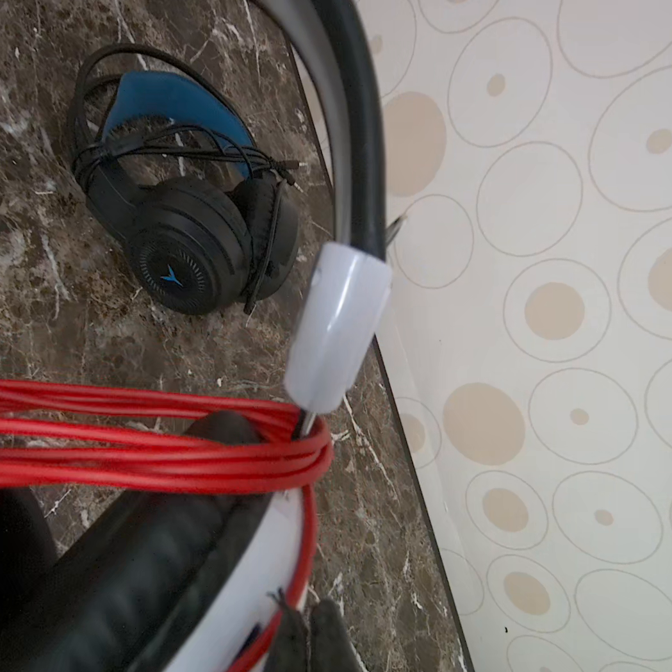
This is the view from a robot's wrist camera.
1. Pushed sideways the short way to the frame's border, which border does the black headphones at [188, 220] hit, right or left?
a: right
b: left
b
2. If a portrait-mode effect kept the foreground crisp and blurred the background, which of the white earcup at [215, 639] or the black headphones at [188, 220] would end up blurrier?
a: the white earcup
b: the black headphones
b
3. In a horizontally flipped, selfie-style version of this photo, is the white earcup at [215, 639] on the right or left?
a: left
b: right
b
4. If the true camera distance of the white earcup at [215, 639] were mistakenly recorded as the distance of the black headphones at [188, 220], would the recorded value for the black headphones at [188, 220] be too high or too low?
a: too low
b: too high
a
